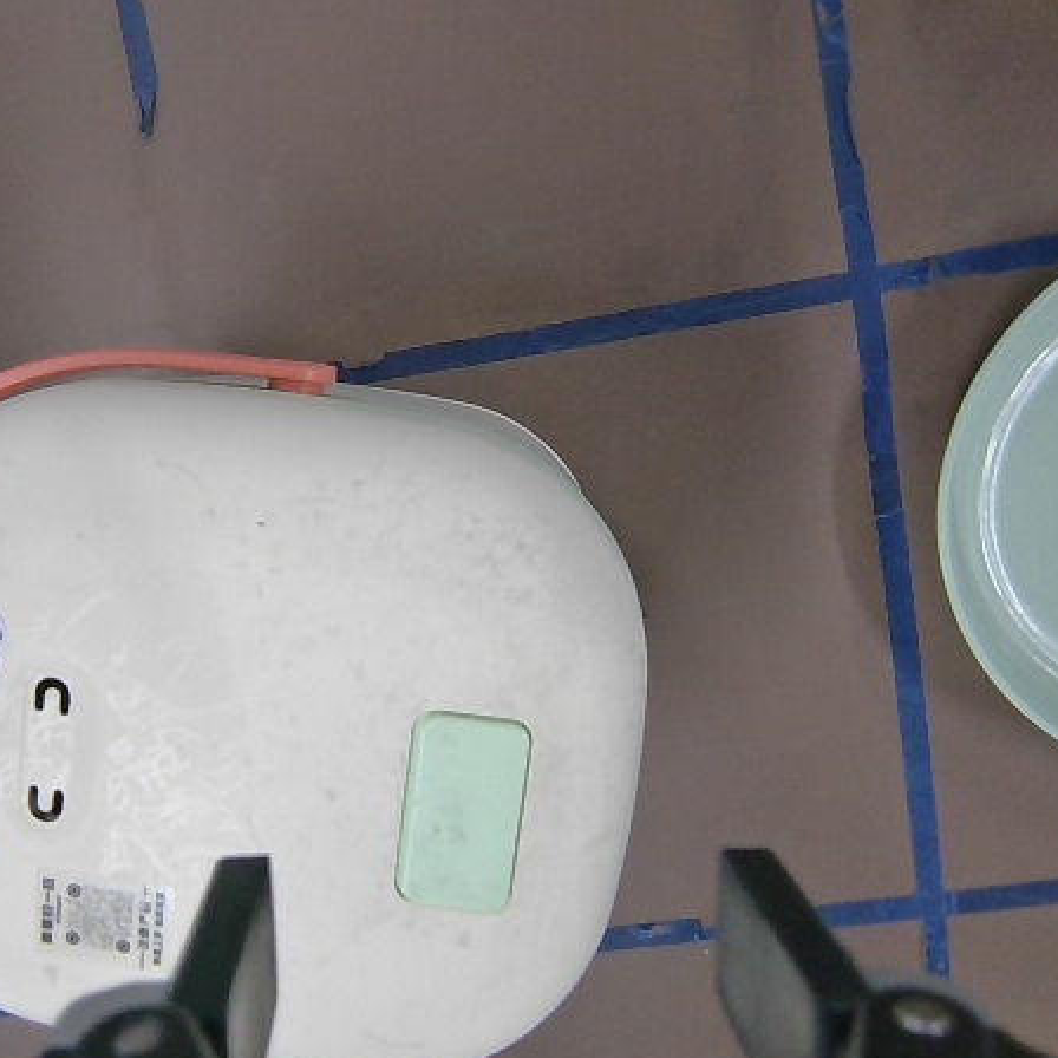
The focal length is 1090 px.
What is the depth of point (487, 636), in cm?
23.5
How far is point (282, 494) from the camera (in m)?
0.237
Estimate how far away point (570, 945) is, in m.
0.244
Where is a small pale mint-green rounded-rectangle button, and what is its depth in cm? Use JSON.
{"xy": [466, 778], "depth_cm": 23.8}
